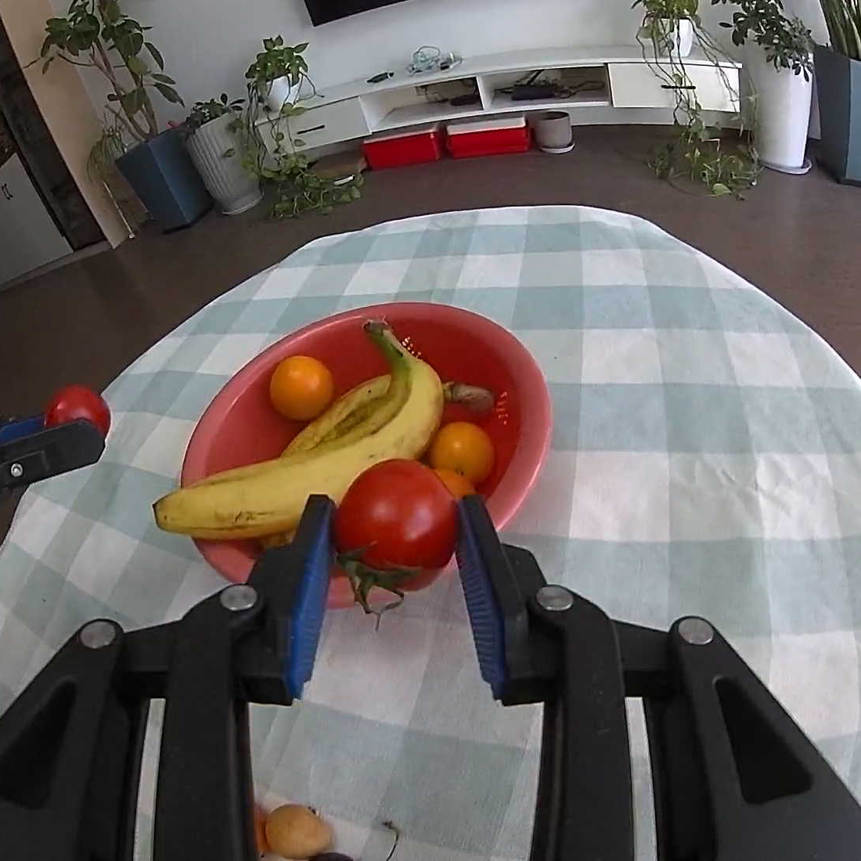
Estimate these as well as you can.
If the large yellow banana at (250, 502) were pushed directly toward the centre of the photo, which way would it move in the image, left or right?
A: left
B: right
Answer:
B: right
Which edge of the photo, left or right, is the large yellow banana at (250, 502) farther from?
A: right
B: left
Answer:
A: right
